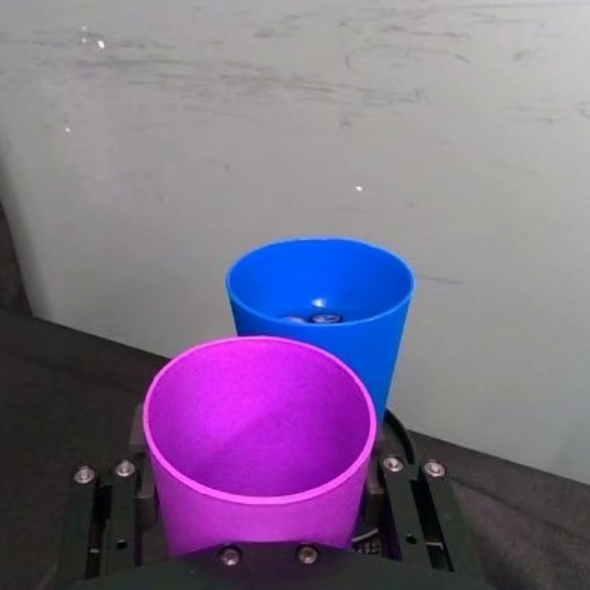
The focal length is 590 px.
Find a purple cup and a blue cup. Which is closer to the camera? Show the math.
Purple cup: pixel (260, 426), depth: about 16.0 cm
Blue cup: pixel (335, 294), depth: about 23.4 cm
Compare the depths: 16.0 < 23.4
Answer: purple cup
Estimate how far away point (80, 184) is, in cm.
81.9
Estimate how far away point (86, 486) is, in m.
0.136
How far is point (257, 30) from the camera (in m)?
0.580
